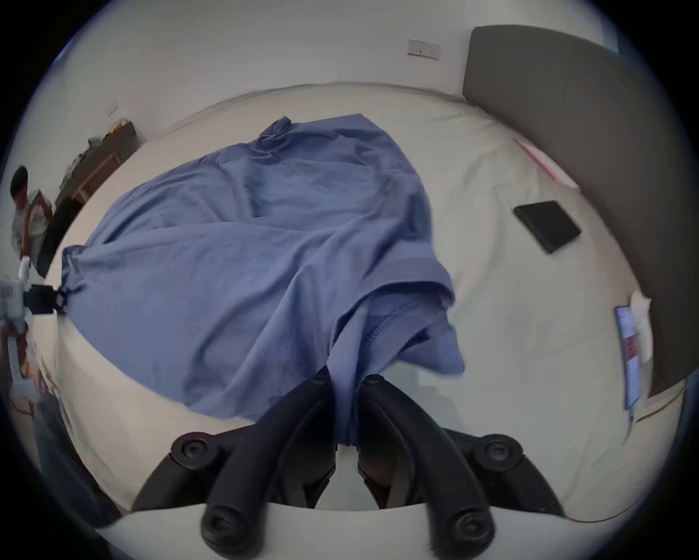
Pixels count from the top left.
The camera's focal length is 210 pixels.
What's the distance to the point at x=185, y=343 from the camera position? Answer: It's 0.118 metres away.
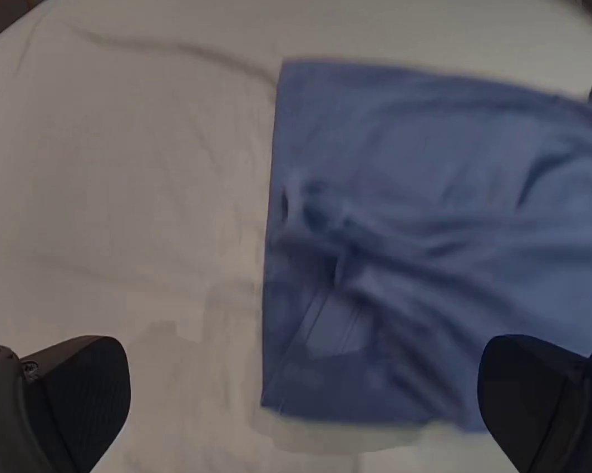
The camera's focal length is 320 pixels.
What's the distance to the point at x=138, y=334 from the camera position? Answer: It's 0.173 metres away.
